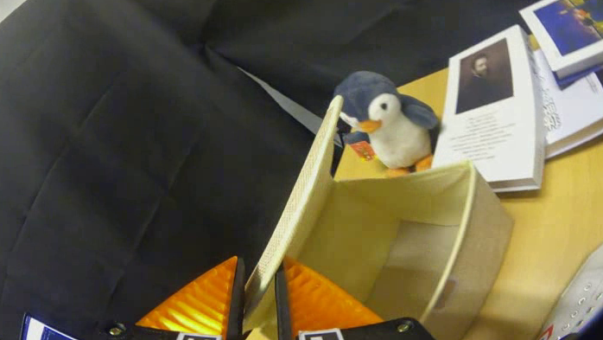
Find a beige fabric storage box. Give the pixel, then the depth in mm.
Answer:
(458, 246), 191 mm

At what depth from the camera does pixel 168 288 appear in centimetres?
81.4

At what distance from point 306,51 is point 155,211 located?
2.489 feet

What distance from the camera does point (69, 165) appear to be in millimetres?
714

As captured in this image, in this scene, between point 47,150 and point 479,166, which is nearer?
point 479,166

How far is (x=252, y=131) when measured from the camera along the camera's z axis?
0.993 metres

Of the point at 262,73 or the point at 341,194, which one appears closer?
the point at 341,194

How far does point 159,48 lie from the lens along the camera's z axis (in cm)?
86.2

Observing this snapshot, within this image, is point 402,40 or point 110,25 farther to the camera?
point 110,25

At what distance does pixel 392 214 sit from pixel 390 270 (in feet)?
0.316

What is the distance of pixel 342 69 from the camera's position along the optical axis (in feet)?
2.627

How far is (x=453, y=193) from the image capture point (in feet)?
0.888

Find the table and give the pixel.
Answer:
(587, 203)

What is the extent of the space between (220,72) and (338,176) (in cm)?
63.1

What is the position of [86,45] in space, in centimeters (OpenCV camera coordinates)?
(-81.4, -54.0, 75.7)

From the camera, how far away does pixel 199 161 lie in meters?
0.913

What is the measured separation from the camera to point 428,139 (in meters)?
0.442

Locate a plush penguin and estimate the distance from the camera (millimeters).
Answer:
[393,121], 418 millimeters

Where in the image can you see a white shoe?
[587,298]

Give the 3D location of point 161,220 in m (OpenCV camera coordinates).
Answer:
(-0.451, 0.198, 0.836)

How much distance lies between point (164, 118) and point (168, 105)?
0.060m
